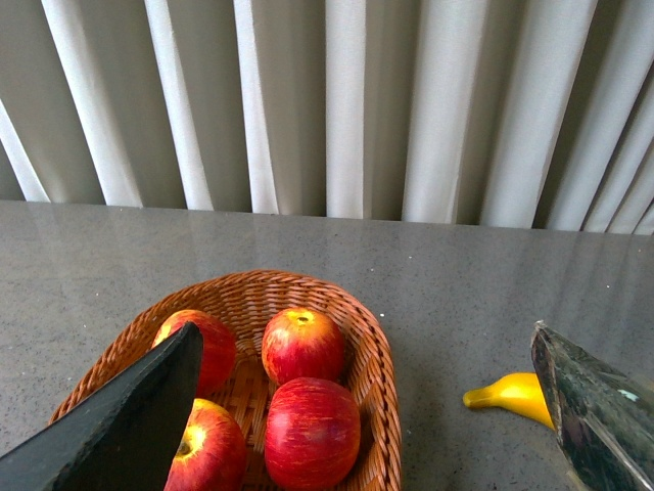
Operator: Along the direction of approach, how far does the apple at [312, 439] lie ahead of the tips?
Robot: In the gripper's forward direction, the gap from the tips to the apple at [312, 439] measures 0.082 metres.
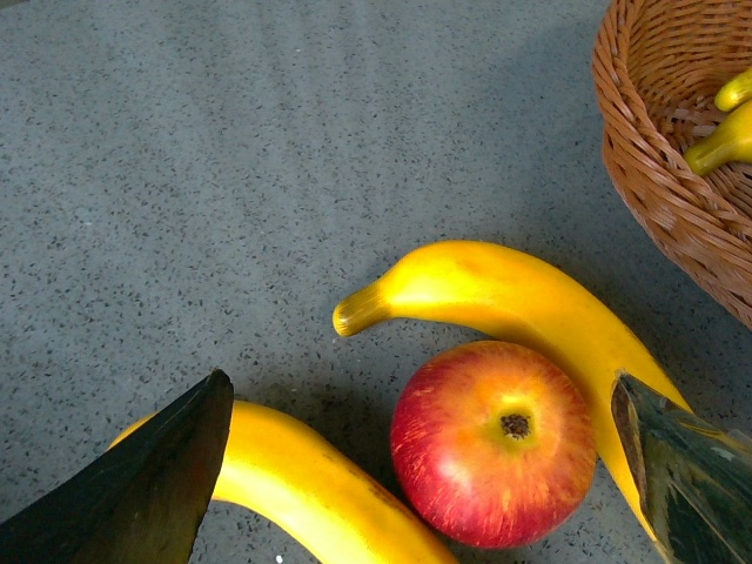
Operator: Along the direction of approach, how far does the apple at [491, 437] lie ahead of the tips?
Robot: In the gripper's forward direction, the gap from the tips to the apple at [491, 437] measures 0.029 metres.
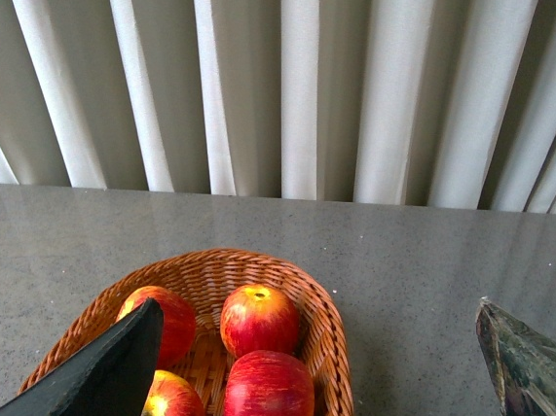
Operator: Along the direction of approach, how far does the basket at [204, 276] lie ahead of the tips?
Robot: In the gripper's forward direction, the gap from the tips to the basket at [204, 276] measures 0.271 metres.
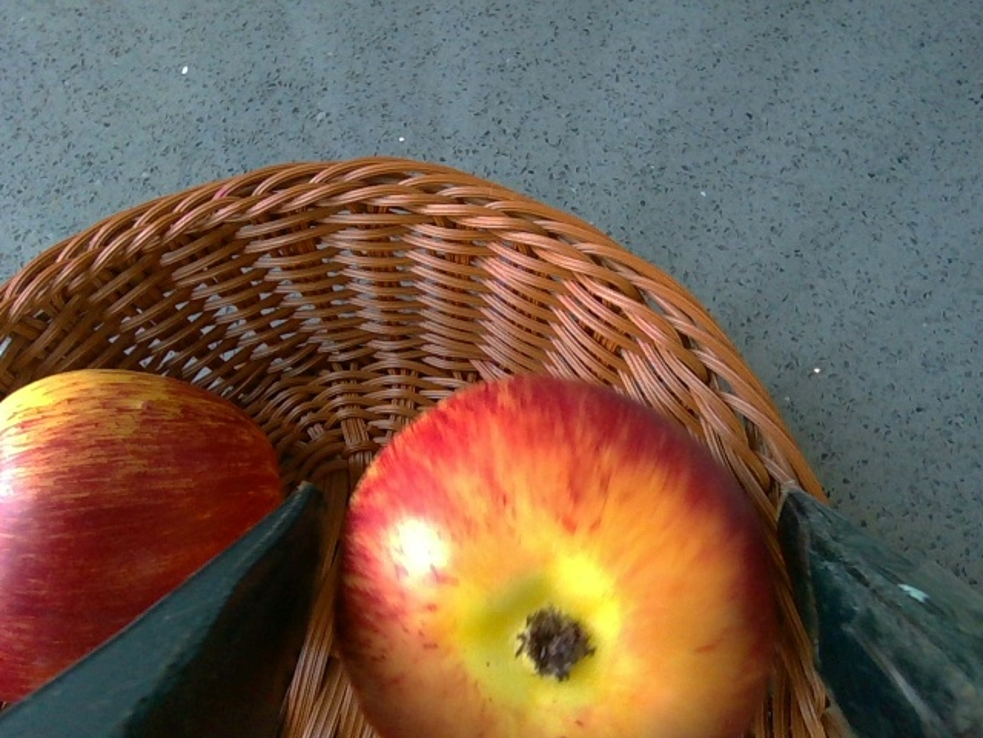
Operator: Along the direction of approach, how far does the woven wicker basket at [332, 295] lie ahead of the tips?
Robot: In the gripper's forward direction, the gap from the tips to the woven wicker basket at [332, 295] measures 0.104 metres.
